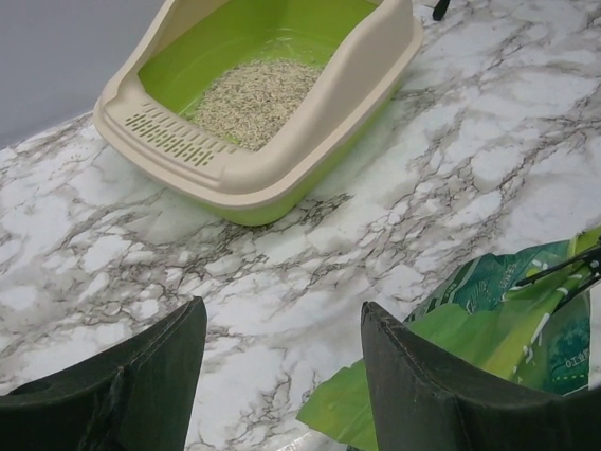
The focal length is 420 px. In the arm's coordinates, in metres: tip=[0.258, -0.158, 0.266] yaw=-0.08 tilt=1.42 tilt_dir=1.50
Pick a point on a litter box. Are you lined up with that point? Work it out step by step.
Litter box: at (364, 41)
Spot straight below the gripper: (319, 428)
Gap right in the image ≈ 0.060 m
Gap up in the image ≈ 0.328 m
Image right, in the arm's axes = (cos(yaw), sin(yaw)) = (cos(-0.08), sin(-0.08)) = (0.997, -0.080)
Image up, in the arm's axes = (-sin(yaw), cos(yaw)) = (0.080, 0.997)
Move = gap right × image right + gap up × image up = 0.060 × (0.997, -0.080) + 0.328 × (0.080, 0.997) = (0.086, 0.322) m
Target = tip + move = (0.258, -0.158) + (0.086, 0.322) = (0.344, 0.164) m
Distance to move = √(0.086² + 0.322²) = 0.333 m
Lined up (within 0.02 m)? 0.333 ≥ 0.02, so no
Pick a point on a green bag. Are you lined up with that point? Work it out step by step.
Green bag: at (507, 328)
Spot straight below the gripper: (319, 428)
Gap right in the image ≈ 0.111 m
Gap up in the image ≈ 0.022 m
Image right, in the arm's axes = (cos(yaw), sin(yaw)) = (cos(-0.08), sin(-0.08)) = (0.997, -0.080)
Image up, in the arm's axes = (-sin(yaw), cos(yaw)) = (0.080, 0.997)
Move = gap right × image right + gap up × image up = 0.111 × (0.997, -0.080) + 0.022 × (0.080, 0.997) = (0.112, 0.013) m
Target = tip + move = (0.258, -0.158) + (0.112, 0.013) = (0.370, -0.145) m
Distance to move = √(0.112² + 0.013²) = 0.113 m
Lined up (within 0.02 m)? 0.113 ≥ 0.02, so no
